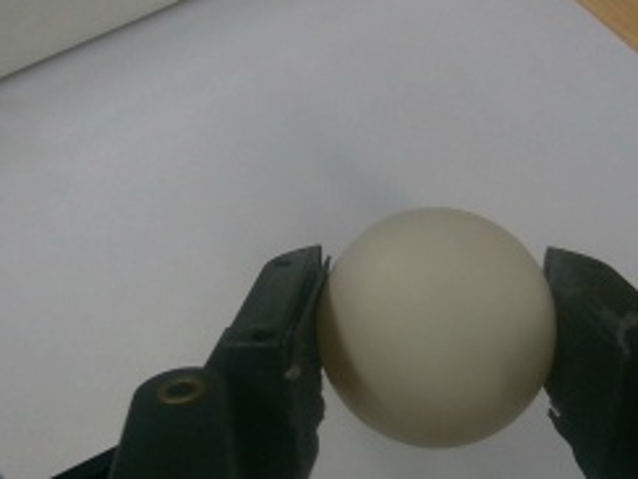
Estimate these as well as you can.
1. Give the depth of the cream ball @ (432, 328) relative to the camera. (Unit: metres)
Approx. 0.083 metres.
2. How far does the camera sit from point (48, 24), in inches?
Approx. 12.1 inches.
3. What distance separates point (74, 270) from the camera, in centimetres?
Approx. 27.8 centimetres.
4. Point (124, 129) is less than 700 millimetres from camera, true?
Yes.
